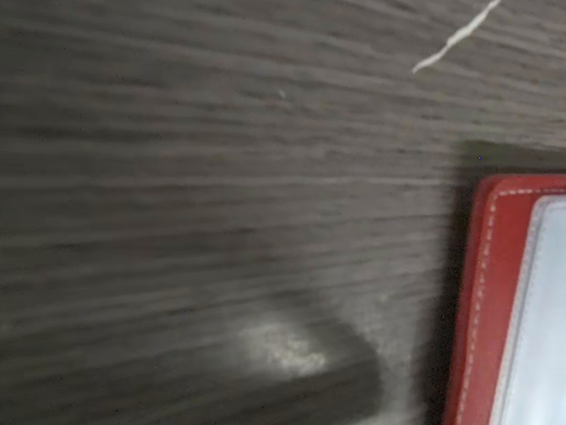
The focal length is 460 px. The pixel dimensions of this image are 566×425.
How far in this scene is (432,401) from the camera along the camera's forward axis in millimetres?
103

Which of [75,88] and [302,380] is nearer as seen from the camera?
[75,88]

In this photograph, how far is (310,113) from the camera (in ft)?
0.245

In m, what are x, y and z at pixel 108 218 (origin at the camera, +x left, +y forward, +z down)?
(0.022, 0.069, 0.001)

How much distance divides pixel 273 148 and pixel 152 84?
1.8 cm

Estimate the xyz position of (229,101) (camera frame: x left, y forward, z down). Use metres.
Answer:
(0.006, 0.070, -0.014)

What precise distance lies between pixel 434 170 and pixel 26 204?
0.063 metres

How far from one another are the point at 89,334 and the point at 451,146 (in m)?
0.066

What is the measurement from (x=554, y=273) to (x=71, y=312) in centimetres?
9.2

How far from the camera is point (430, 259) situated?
92 mm

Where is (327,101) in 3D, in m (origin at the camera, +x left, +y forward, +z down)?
(-0.008, 0.075, -0.016)

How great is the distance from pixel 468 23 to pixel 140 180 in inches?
2.37

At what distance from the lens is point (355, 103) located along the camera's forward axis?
0.077m

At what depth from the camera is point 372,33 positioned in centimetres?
7.5

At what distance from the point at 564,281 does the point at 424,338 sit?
3.7cm

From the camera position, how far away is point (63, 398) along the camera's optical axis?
0.239 feet

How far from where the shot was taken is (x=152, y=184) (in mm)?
70

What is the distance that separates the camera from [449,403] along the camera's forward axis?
0.095 meters

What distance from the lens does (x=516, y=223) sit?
87mm

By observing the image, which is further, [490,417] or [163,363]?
[490,417]
